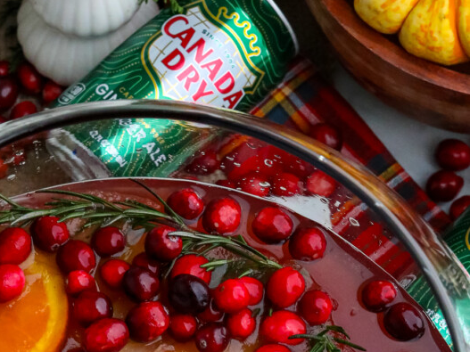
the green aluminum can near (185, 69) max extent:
11.9 cm
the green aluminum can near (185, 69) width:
5.6 cm
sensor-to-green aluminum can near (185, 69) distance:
60.6 cm
